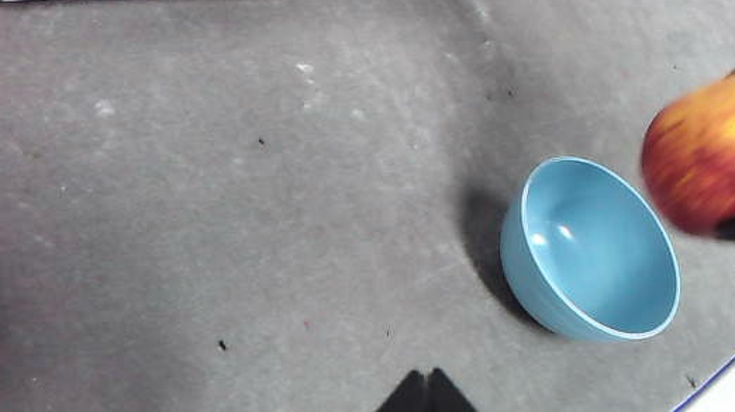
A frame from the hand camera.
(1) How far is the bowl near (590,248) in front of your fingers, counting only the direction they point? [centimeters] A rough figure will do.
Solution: 31
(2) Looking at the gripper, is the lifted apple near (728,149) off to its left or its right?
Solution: right
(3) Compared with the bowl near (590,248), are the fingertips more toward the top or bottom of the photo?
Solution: bottom
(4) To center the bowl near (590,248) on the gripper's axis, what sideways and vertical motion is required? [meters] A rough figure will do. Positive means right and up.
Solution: 0.11, -0.10
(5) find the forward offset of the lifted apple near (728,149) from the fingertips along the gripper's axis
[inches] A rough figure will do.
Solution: 5
